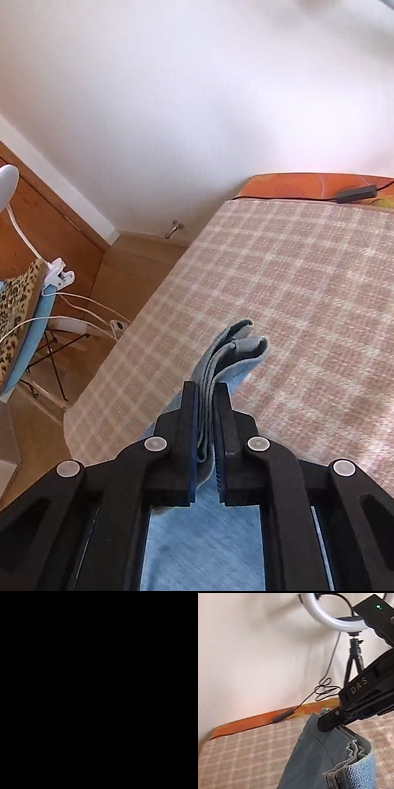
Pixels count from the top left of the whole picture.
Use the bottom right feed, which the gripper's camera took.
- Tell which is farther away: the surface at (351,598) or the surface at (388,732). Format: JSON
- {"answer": "surface at (351,598)"}
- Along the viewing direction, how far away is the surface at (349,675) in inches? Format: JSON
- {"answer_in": 23.1}
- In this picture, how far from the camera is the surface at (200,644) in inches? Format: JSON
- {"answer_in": 23.1}
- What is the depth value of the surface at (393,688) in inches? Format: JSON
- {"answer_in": 6.3}
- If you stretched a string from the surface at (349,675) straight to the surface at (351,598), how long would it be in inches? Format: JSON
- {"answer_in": 9.0}
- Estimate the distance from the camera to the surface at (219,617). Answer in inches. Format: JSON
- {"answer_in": 22.1}
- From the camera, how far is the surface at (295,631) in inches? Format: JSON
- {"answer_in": 23.7}
